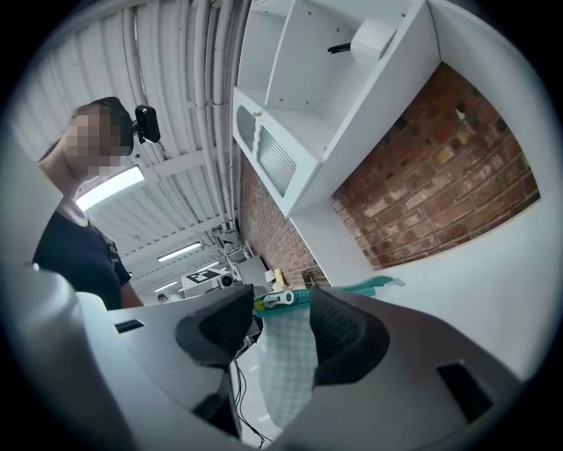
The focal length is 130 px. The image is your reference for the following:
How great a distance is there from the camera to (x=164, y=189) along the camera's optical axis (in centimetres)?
173.7

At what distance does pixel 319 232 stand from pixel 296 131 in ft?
1.292

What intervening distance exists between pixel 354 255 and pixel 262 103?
29.10 inches

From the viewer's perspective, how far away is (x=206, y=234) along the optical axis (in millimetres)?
3563

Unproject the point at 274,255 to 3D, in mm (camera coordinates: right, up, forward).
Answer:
(-121, -487, 2003)

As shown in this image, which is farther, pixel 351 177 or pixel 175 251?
pixel 175 251

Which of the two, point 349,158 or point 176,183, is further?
point 176,183

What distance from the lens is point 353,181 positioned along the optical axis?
1.836ft

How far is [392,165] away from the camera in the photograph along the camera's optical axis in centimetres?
38.5

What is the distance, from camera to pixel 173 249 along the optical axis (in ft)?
10.676

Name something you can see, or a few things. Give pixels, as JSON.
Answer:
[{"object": "mesh", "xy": [287, 361]}, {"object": "small white zipper slider", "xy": [277, 299]}]

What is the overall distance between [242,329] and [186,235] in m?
3.854

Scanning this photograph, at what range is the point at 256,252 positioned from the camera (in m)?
3.057

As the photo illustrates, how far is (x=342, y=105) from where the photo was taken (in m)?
0.373

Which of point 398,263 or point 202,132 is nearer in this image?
point 398,263

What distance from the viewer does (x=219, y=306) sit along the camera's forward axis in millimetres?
62

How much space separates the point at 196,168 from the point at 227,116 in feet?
3.524

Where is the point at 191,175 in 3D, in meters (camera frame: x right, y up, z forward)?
(-1.459, 0.765, 1.835)
